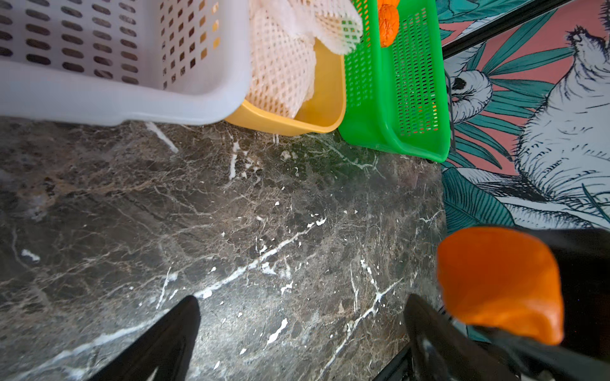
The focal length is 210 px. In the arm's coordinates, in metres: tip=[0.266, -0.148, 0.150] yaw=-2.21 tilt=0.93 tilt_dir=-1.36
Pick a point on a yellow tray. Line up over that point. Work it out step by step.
Yellow tray: at (320, 114)
Spot straight below the gripper: (200, 264)
Offset right in the image ≈ 0.113 m
Offset up in the image ≈ 0.159 m
Image right, in the arm's axes = (cos(yaw), sin(yaw)) = (cos(-2.21), sin(-2.21)) = (-0.597, -0.803)
Image up, in the arm's axes = (-sin(yaw), cos(yaw)) = (0.803, -0.597)
Move = offset right · image right + offset up · image up = 0.113 · (-0.597, -0.803) + 0.159 · (0.803, -0.597) = (0.060, -0.186) m
New position = tip + move = (0.266, -0.148) + (0.060, -0.186) = (0.326, -0.334) m
Length of the move = √(0.060² + (-0.186)²) = 0.195 m
Lined up already (within 0.02 m)? 0.195 ≥ 0.02, so no
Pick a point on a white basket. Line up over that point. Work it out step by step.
White basket: at (102, 62)
Spot straight below the gripper: (200, 264)
Offset right in the image ≈ -0.085 m
Offset up in the image ≈ 0.150 m
Image right, in the arm's axes = (cos(yaw), sin(yaw)) = (cos(-2.21), sin(-2.21)) = (-0.597, -0.803)
Image up, in the arm's axes = (-sin(yaw), cos(yaw)) = (0.803, -0.597)
Move = offset right · image right + offset up · image up = -0.085 · (-0.597, -0.803) + 0.150 · (0.803, -0.597) = (0.171, -0.021) m
New position = tip + move = (0.266, -0.148) + (0.171, -0.021) = (0.437, -0.169) m
Length of the move = √(0.171² + (-0.021)²) = 0.172 m
Lined up already (within 0.02 m)? 0.172 ≥ 0.02, so no
